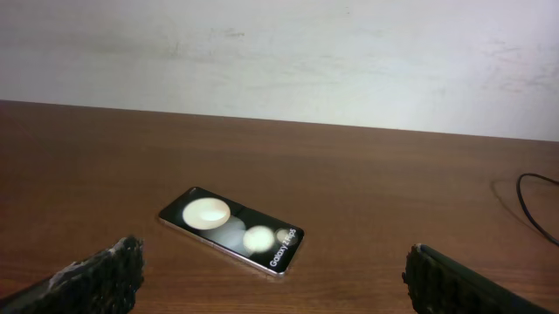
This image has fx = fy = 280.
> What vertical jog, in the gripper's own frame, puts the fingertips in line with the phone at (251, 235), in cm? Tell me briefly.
The gripper should go 15.0 centimeters down.
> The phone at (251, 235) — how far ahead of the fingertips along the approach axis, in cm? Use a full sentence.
The along-axis distance from the fingertips to the phone at (251, 235) works out to 18.0 centimeters.
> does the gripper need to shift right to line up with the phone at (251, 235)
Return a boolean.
False
